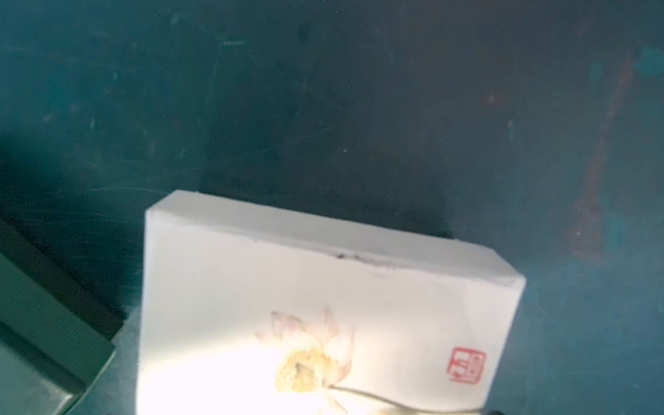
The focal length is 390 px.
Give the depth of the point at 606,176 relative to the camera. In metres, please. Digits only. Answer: 0.125
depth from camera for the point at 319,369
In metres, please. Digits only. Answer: 0.092
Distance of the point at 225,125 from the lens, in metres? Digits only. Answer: 0.114
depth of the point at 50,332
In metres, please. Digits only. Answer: 0.096
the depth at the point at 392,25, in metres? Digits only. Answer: 0.113
